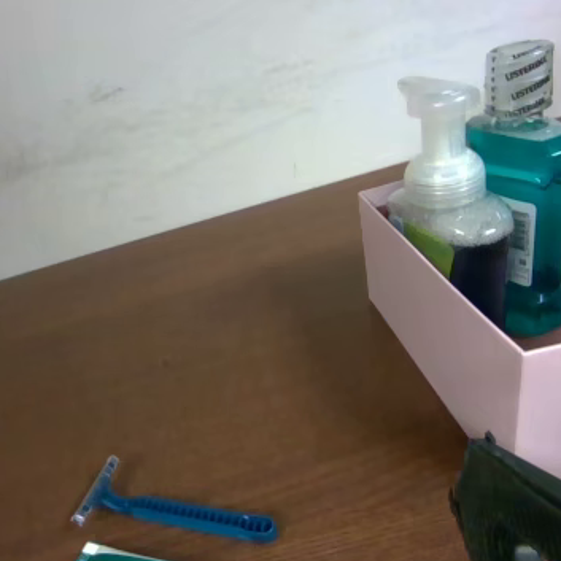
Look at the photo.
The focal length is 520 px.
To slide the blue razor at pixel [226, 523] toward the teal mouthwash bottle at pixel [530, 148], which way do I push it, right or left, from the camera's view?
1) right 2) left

1)

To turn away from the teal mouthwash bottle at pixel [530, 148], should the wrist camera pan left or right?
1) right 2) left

2)

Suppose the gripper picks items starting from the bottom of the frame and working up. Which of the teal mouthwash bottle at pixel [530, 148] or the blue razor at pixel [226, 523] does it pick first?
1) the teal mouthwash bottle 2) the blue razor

2)

